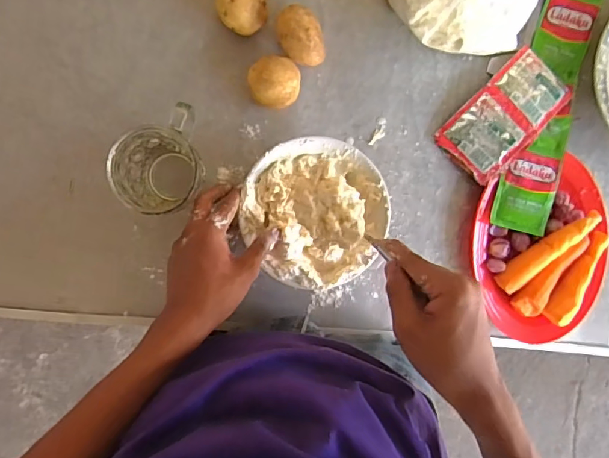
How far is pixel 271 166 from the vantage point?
0.48 m

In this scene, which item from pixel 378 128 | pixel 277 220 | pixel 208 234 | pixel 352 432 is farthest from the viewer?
pixel 378 128

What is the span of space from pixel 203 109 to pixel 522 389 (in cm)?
127.7

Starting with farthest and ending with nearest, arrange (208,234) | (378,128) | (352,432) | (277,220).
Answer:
(378,128), (277,220), (208,234), (352,432)

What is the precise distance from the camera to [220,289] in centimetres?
40.8

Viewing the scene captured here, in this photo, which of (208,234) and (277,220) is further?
(277,220)

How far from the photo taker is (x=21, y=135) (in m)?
0.49

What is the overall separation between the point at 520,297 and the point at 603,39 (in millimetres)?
301

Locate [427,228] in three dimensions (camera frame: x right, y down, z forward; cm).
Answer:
(14.7, 0.0, 55.2)

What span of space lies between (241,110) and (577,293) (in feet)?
1.45

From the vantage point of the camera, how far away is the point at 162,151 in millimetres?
485

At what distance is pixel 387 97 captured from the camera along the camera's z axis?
1.730 feet

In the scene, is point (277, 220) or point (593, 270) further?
point (593, 270)

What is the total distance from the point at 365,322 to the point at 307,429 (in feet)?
0.78

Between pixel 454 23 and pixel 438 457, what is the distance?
0.39 m

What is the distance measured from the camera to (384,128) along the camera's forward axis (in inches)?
20.96

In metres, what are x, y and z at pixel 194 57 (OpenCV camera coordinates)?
(-0.121, -0.187, 0.507)

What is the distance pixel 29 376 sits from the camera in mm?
1256

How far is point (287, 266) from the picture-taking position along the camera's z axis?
47.9 centimetres

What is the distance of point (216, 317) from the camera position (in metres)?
0.40

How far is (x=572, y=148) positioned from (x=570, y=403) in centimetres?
111.3

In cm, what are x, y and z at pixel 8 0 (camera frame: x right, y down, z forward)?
(-31.2, -24.0, 48.8)

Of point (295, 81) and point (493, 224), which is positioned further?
point (493, 224)
